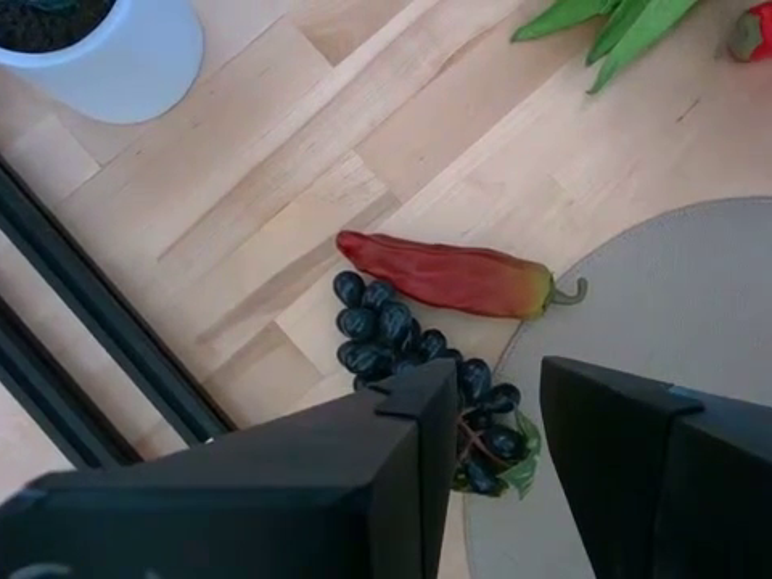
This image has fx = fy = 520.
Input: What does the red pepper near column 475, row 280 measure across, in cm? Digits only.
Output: 3.4
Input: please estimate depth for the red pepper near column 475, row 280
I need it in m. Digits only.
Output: 0.292
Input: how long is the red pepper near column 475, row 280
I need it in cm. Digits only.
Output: 14.3
